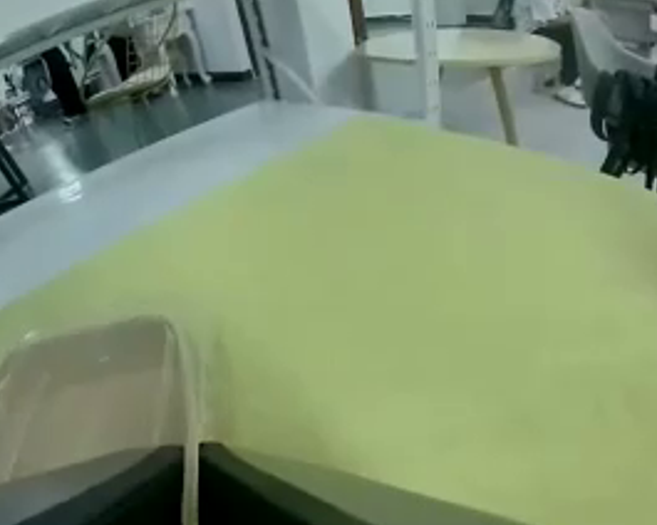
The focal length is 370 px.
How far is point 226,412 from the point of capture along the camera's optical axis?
0.182 metres

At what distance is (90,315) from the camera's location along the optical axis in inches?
9.55

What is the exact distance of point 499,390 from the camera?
18.9cm

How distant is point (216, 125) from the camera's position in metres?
1.061

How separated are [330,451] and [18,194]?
267.4 cm

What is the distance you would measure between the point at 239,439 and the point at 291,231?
0.177 meters

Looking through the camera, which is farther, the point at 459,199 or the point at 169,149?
the point at 169,149

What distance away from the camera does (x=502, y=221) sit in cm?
29.5

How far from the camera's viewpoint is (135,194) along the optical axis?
73.5cm

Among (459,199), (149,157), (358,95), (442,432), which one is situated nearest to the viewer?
(442,432)

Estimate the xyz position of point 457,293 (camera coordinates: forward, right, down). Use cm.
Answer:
(24.2, 8.0, 1.9)

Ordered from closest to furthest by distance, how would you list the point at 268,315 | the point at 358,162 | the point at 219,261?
the point at 268,315 < the point at 219,261 < the point at 358,162

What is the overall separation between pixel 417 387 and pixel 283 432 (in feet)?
0.231

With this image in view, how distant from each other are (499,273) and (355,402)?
131mm

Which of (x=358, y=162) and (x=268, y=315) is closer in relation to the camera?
(x=268, y=315)

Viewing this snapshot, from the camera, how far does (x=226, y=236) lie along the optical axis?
309mm

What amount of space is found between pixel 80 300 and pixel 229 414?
175 mm

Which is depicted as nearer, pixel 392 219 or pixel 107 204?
pixel 392 219

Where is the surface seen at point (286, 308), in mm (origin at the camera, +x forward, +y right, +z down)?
(241, -26, 29)

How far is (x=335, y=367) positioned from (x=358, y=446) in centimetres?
4.6

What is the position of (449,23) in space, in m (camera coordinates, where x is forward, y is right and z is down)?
(3.962, 1.495, -2.589)

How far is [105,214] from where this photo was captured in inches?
26.70

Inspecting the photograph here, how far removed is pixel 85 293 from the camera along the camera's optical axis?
264 millimetres
